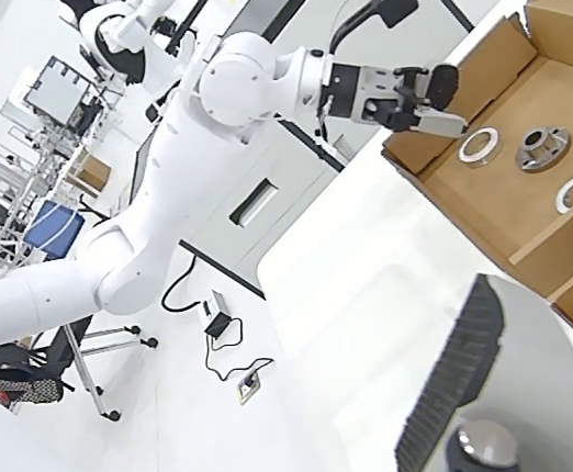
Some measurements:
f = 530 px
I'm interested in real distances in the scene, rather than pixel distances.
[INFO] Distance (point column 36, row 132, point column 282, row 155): 4934 mm
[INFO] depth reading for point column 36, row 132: 5243 mm
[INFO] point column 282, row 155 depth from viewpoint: 1132 mm
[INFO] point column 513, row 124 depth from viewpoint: 681 mm
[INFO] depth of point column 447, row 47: 1150 mm
